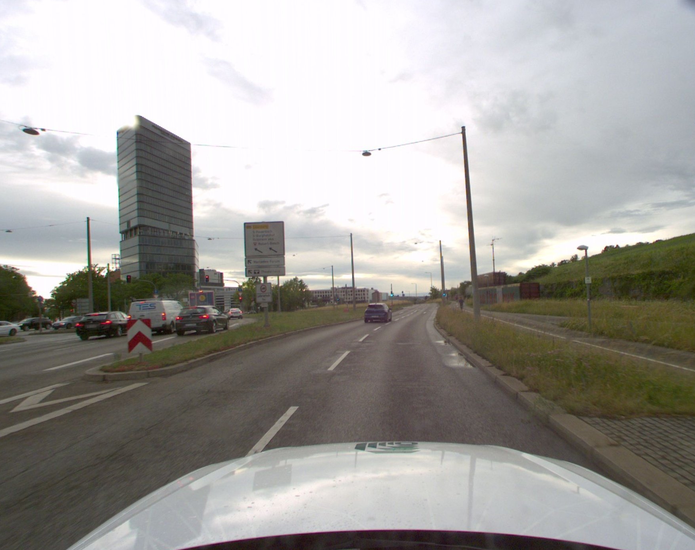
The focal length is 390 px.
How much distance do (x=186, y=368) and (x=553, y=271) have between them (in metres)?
58.7

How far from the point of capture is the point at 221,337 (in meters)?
14.2

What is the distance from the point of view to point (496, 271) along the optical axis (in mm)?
59025

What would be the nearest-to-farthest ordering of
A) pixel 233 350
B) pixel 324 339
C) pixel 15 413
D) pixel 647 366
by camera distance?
1. pixel 15 413
2. pixel 647 366
3. pixel 233 350
4. pixel 324 339

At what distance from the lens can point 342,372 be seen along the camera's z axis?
25.6ft

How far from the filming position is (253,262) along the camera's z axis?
20802mm

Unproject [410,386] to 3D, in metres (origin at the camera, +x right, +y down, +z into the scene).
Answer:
(1.06, 1.85, 6.30)

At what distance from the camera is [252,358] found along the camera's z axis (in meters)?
10.0

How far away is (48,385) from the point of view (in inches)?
296

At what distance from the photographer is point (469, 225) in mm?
22427

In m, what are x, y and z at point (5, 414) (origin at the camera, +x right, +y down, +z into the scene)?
(-4.63, 1.89, 5.59)

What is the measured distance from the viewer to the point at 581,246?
17422 mm

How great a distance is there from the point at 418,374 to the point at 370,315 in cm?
2004

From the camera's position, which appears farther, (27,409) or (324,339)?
(324,339)

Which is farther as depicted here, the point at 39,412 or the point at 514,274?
the point at 514,274

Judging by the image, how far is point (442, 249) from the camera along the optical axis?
67674 millimetres

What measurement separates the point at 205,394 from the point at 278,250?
14838mm

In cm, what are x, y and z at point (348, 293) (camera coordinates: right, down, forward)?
(25, 336, 7007)

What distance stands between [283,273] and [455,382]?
49.7 ft

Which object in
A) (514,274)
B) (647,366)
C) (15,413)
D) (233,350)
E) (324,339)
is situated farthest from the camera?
(514,274)

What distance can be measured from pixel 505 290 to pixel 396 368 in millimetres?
50829

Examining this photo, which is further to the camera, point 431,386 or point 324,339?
point 324,339

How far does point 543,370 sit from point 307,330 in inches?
552
